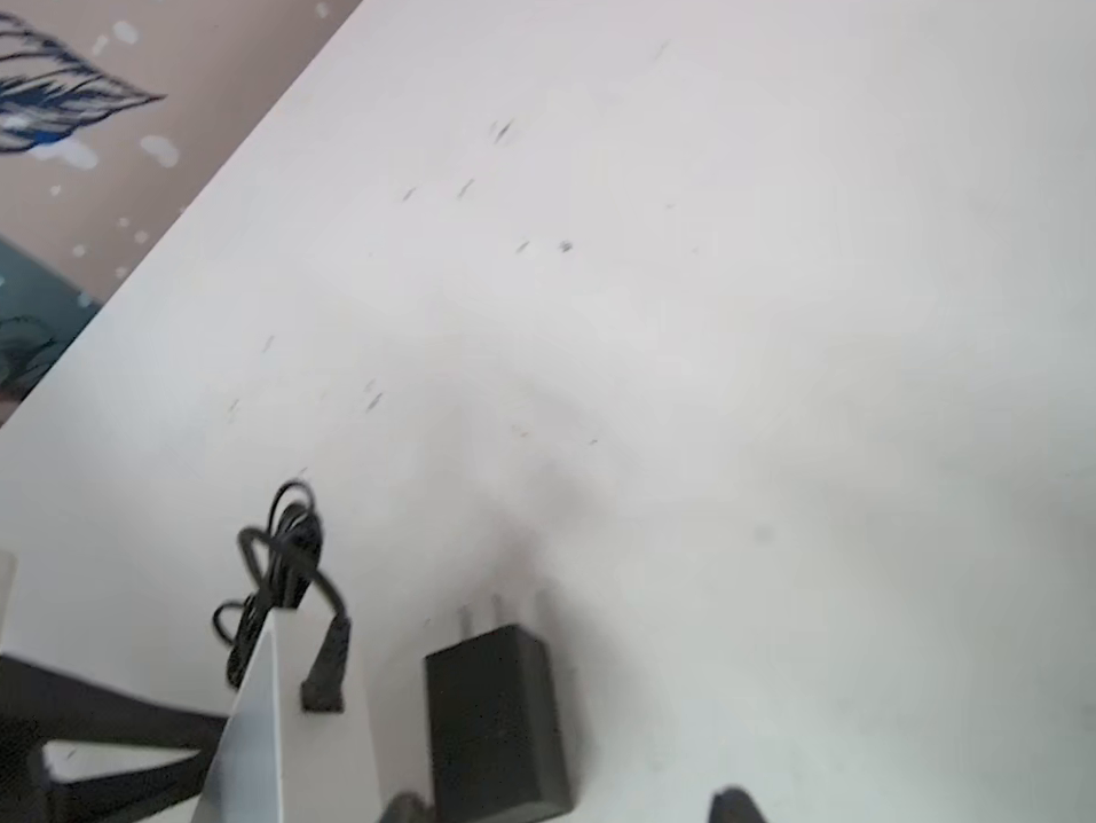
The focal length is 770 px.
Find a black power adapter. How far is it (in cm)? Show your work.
Location: (491, 695)
Endpoints: (431, 743), (558, 720)
Apparent size = √((558 − 431)² + (743 − 720)²) = 129 px
Physical size ≈ 3.9 cm
Depth = focal length × physical size ÷ apparent size = 770 × 3.9 ÷ 129 = 23.3 cm
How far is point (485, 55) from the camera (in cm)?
45.5
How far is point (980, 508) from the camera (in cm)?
21.7
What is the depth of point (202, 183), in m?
0.603
